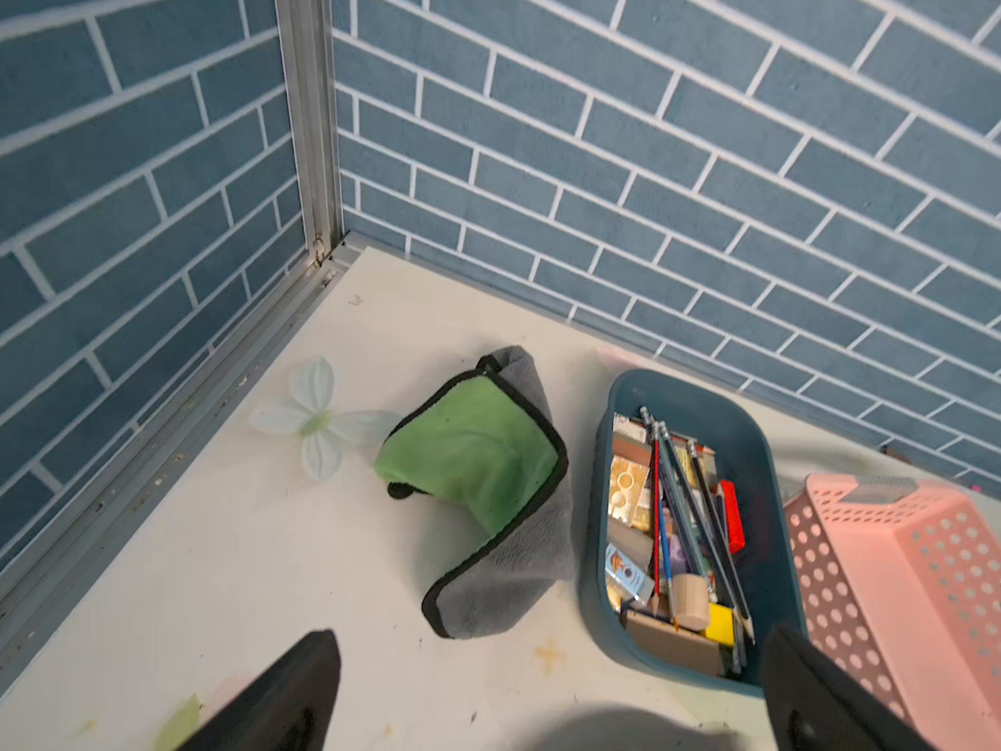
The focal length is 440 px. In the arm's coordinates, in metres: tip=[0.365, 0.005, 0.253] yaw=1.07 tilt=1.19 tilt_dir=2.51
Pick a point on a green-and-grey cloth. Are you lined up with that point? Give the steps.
Green-and-grey cloth: at (485, 484)
Where the gripper would land if lowered straight down: (423, 731)
Gap right in the picture: about 0.017 m
Gap up in the picture: about 0.140 m
Picture right, in the arm's axes = (cos(yaw), sin(yaw)) = (cos(1.07), sin(1.07)) = (0.480, 0.877)
Picture up, in the arm's axes = (-sin(yaw), cos(yaw)) = (-0.877, 0.480)
Move = gap right * picture right + gap up * picture up = 0.017 * (0.480, 0.877) + 0.140 * (-0.877, 0.480) = (-0.115, 0.082) m
New position = tip + move = (0.365, 0.005) + (-0.115, 0.082) = (0.250, 0.087) m
Length of the move = sqrt((-0.115)^2 + 0.082^2) = 0.141 m
Lined up (within 0.02 m)? 0.141 >= 0.02, so no
